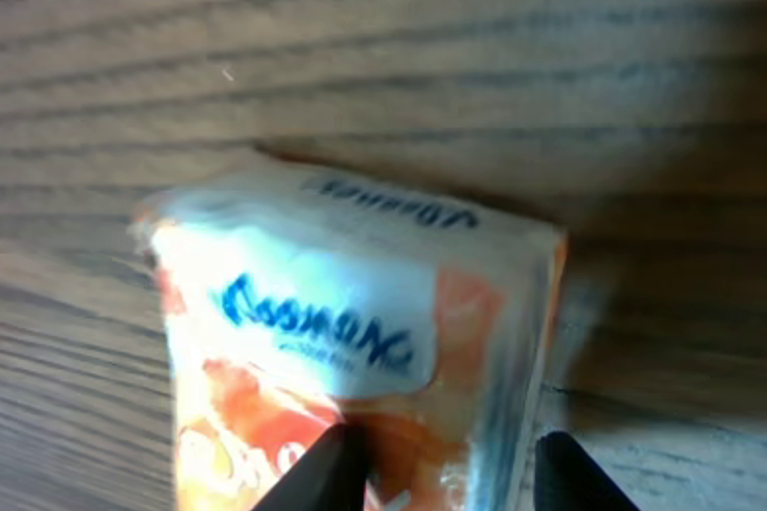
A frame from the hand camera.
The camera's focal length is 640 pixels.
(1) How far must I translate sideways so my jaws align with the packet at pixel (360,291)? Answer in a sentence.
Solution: Centering the tool tip on the packet at pixel (360,291) calls for a sideways translation of 0.5 inches left.
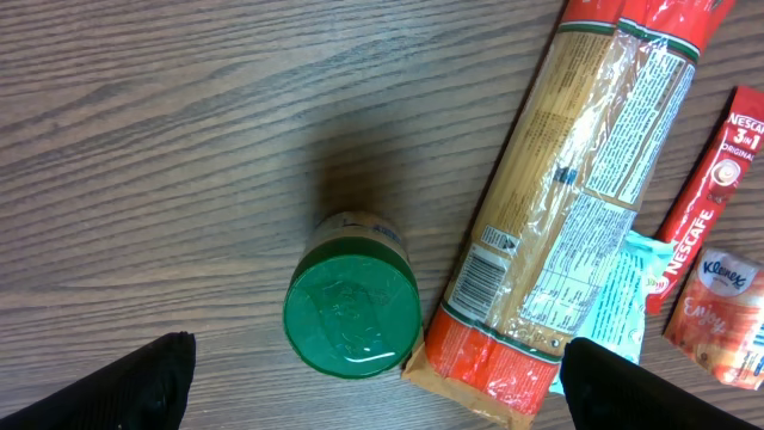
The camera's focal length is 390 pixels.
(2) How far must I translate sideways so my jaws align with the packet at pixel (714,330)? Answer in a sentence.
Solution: Centering the tool tip on the packet at pixel (714,330) calls for a sideways translation of 8.4 inches right.
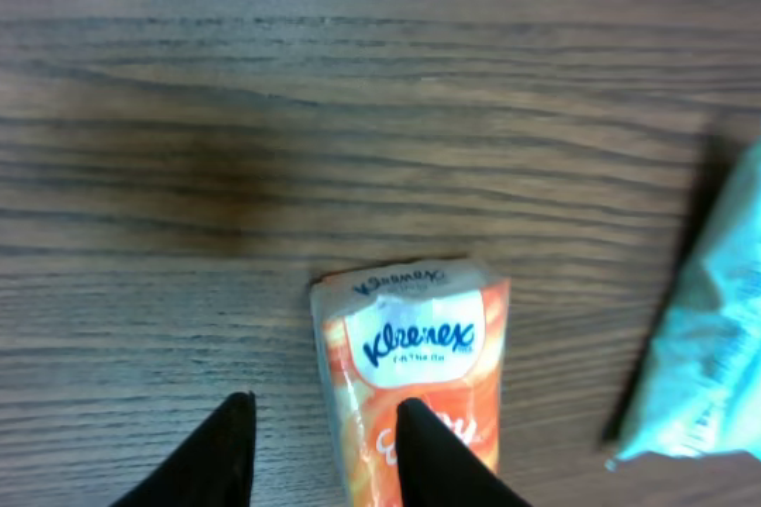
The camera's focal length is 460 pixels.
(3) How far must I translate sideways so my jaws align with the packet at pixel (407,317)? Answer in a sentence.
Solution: Centering the tool tip on the packet at pixel (407,317) calls for a sideways translation of 0.7 inches right.
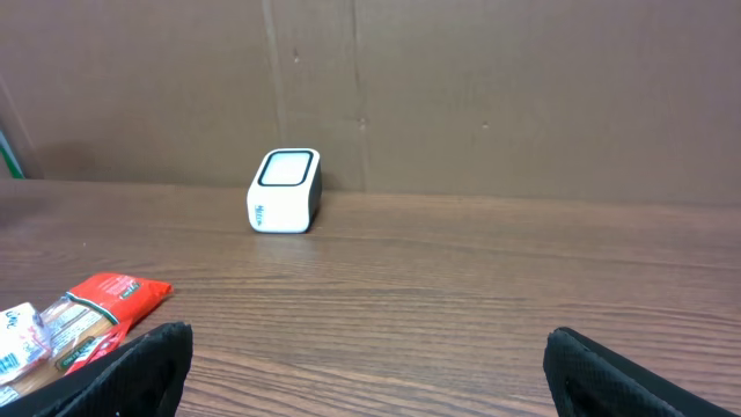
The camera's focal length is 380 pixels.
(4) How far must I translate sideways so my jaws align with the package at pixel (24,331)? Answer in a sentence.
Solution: Centering the tool tip on the package at pixel (24,331) calls for a sideways translation of 10.5 inches left.
